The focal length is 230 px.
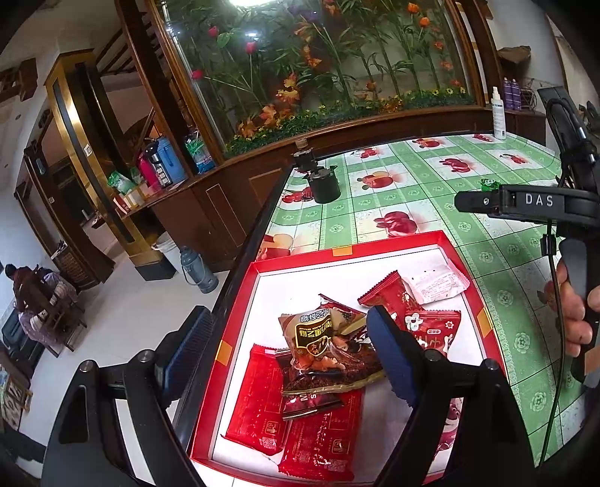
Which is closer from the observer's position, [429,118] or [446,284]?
[446,284]

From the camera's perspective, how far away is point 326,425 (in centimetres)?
13.4

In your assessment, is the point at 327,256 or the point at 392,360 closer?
the point at 392,360

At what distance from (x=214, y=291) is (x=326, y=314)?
1547mm

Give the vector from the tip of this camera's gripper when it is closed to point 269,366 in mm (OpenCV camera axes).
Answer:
(-17, 78, 63)

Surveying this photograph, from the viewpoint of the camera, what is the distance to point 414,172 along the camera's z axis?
1.426 ft

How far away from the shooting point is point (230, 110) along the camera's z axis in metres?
1.238

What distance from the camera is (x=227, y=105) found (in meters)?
1.219

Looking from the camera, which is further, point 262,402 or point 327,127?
point 327,127

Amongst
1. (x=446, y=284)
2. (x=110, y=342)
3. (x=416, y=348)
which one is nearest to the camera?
(x=416, y=348)

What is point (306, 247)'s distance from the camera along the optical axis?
36.2 cm

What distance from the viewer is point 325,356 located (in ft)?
0.495

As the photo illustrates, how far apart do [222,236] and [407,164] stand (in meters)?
1.308

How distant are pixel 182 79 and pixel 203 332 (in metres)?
1.542

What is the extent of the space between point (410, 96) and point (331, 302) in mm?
1415

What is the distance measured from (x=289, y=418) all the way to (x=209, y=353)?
132mm

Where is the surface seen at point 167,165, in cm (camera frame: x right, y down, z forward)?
(-86.2, -56.9, 141.6)

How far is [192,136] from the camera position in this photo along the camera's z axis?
129.4 centimetres

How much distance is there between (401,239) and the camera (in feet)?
0.853

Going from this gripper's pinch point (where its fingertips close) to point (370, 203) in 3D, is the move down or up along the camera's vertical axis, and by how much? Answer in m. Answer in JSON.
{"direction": "up", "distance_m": 0.110}

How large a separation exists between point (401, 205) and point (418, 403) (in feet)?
1.195

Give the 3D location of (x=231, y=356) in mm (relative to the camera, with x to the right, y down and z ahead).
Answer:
(-61, 120, 224)

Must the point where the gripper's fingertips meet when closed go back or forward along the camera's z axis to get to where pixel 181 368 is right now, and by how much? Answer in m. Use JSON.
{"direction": "back", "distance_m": 0.055}

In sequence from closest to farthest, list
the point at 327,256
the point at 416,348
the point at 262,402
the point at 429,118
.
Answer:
the point at 416,348 < the point at 262,402 < the point at 327,256 < the point at 429,118

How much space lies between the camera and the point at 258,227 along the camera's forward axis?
444 mm

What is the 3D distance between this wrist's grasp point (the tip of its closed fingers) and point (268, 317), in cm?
14.4

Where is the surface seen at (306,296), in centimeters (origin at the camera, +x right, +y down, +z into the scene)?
(2.1, 6.1, 27.1)
